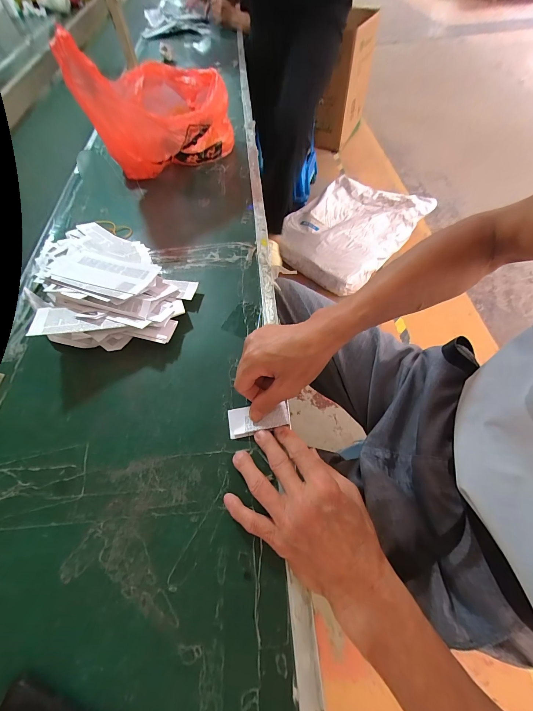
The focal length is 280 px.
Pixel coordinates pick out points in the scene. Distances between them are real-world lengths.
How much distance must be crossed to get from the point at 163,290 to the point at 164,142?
294 mm

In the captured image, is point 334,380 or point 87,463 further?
point 334,380

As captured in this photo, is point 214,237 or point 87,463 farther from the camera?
point 214,237

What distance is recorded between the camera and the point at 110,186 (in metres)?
0.597

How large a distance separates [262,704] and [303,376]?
0.880ft

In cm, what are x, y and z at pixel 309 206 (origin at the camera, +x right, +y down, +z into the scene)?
(22.2, -76.1, 145.3)

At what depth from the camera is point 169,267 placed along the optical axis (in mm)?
482

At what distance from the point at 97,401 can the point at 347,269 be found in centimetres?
117.1

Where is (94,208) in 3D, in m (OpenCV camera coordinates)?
(-0.342, -0.291, 0.563)

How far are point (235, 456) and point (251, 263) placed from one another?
1.012 ft

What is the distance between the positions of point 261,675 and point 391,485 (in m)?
0.234

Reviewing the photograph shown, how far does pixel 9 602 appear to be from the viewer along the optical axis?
10.25 inches

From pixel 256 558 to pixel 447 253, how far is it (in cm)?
37.7

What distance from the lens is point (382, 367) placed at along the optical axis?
0.450 meters

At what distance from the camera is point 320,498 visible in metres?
0.247

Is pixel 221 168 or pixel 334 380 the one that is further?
pixel 221 168

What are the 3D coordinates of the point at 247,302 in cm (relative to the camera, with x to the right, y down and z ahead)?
(-2.8, -8.0, 43.1)

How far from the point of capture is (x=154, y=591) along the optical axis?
0.860 ft

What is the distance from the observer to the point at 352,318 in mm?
302

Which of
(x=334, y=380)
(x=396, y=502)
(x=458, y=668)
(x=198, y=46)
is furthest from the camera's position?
(x=198, y=46)

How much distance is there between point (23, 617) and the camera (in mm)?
254

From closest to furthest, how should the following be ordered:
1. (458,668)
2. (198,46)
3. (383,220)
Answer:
1. (458,668)
2. (198,46)
3. (383,220)

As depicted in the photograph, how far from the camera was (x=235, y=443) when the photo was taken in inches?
12.89
